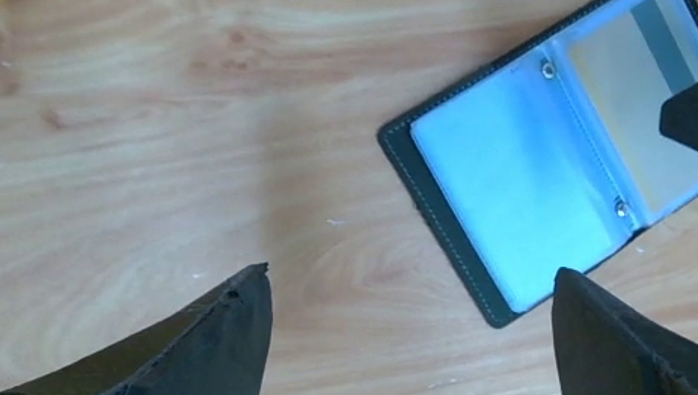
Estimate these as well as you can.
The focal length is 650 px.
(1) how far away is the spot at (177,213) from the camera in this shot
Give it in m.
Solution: 0.273
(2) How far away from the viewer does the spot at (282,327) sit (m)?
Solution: 0.281
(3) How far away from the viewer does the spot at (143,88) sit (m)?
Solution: 0.268
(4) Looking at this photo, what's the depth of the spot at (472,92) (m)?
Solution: 0.272
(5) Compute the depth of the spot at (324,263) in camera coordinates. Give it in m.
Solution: 0.280
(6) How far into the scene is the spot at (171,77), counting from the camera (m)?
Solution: 0.269
